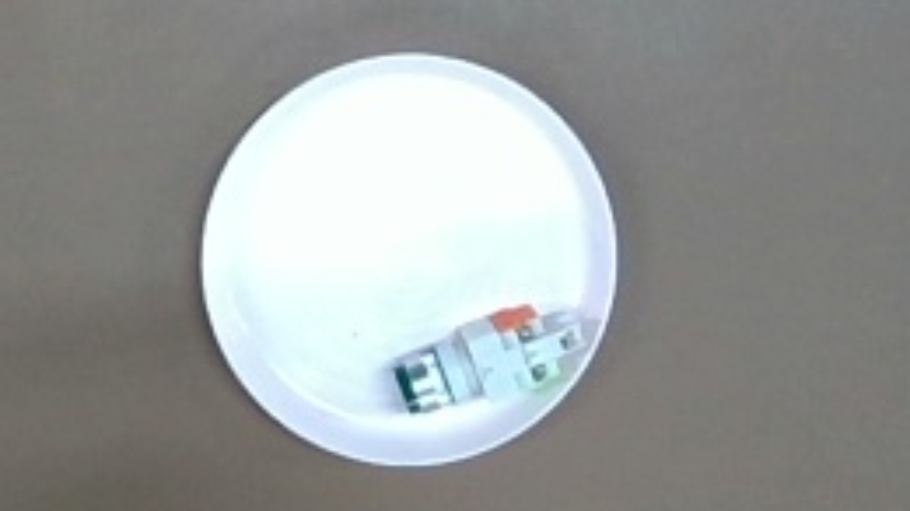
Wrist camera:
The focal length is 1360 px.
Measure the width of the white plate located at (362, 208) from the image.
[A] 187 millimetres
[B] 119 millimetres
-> A
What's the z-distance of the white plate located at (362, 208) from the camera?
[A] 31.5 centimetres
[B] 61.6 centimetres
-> B
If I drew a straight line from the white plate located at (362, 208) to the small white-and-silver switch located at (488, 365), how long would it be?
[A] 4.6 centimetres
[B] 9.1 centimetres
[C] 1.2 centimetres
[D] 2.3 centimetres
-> B
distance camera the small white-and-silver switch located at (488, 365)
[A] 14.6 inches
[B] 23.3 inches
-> B
